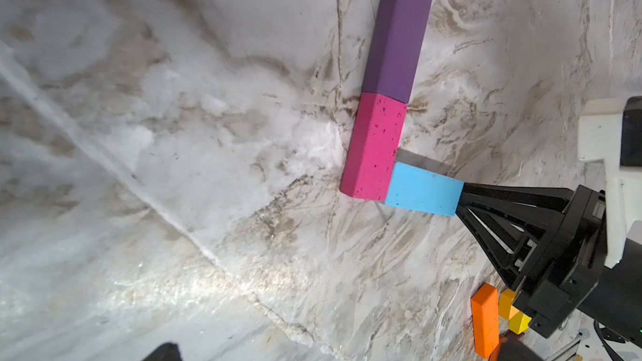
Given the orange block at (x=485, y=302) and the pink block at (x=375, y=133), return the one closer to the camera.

pink block

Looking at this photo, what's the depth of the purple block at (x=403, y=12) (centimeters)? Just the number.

18

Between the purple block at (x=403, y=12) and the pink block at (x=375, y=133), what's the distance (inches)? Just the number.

3

